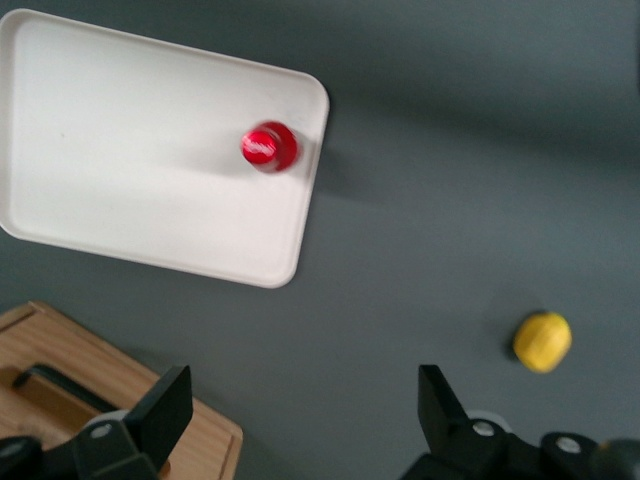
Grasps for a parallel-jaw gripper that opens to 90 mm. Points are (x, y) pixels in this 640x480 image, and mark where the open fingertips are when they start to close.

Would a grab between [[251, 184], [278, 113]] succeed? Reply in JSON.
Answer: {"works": true}

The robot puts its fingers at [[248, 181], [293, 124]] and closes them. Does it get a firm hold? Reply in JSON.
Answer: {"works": true}

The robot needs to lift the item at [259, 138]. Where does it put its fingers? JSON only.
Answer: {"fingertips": [[267, 181], [273, 118]]}

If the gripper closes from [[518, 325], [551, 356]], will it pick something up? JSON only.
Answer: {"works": true}

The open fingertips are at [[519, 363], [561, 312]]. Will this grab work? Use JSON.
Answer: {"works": true}

